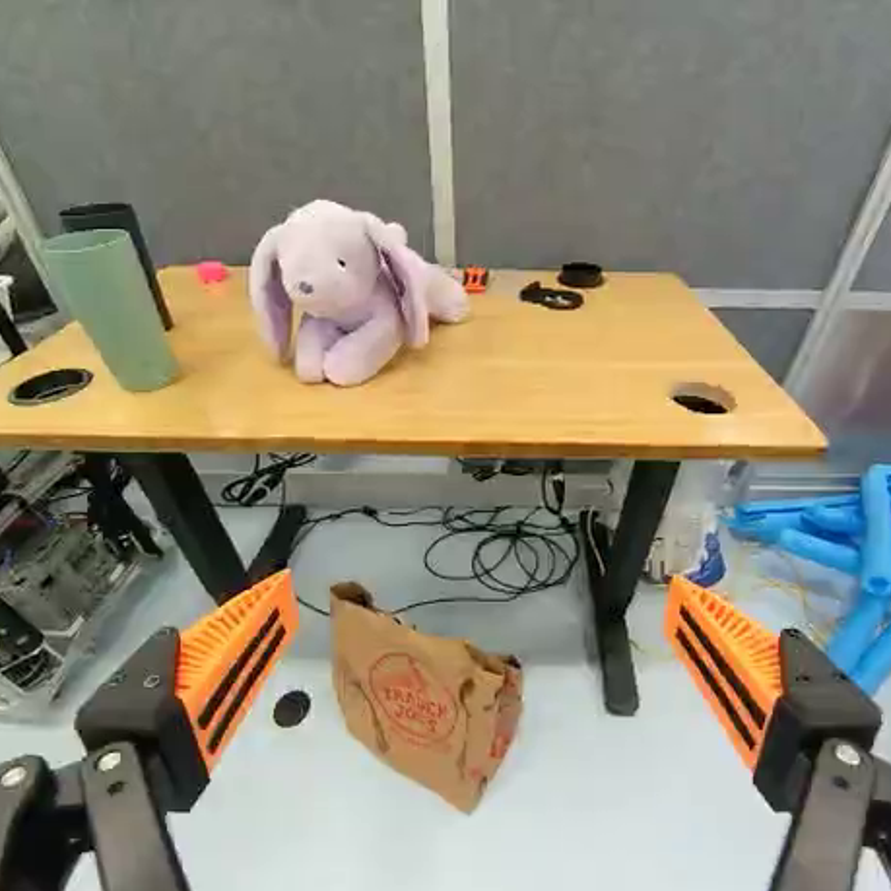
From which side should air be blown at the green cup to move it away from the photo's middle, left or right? right
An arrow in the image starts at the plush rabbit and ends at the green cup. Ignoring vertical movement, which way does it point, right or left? left
